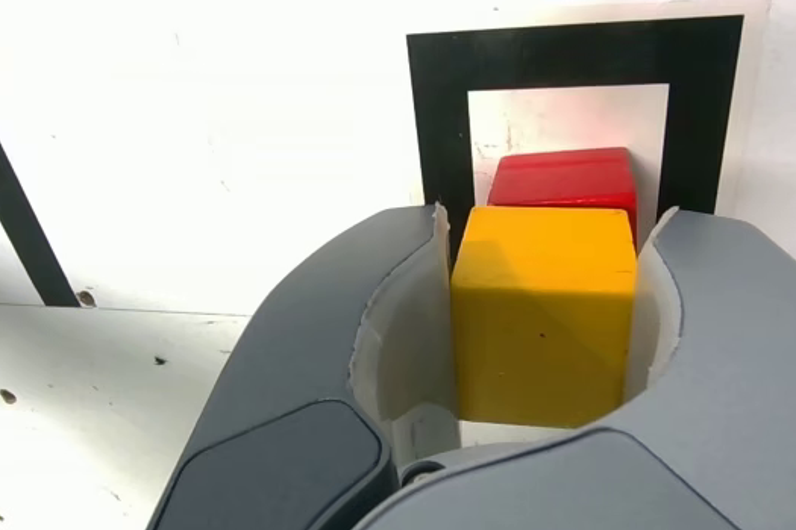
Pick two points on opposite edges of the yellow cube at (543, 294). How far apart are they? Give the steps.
True span ≈ 5.2 cm
Edges: (543, 208), (543, 424)
Span in the image = 424 − 208 = 216 px
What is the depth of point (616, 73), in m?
0.178
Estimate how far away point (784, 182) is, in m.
0.185
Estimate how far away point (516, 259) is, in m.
0.130
